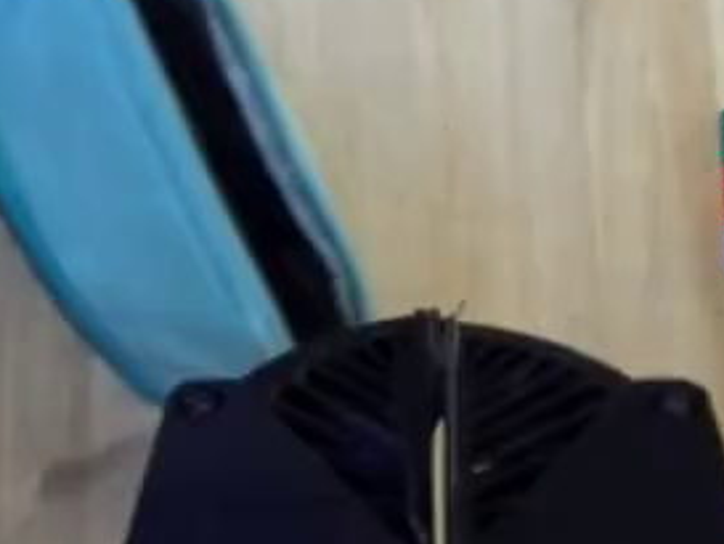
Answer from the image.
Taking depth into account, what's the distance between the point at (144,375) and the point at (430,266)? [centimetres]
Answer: 13.7
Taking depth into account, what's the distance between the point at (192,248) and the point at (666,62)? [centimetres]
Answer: 30.1
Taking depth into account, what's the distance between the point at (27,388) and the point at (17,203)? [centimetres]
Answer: 6.4
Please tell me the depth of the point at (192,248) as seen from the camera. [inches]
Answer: 11.3
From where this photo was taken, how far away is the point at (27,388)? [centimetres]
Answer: 33.4
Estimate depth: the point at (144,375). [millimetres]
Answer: 321
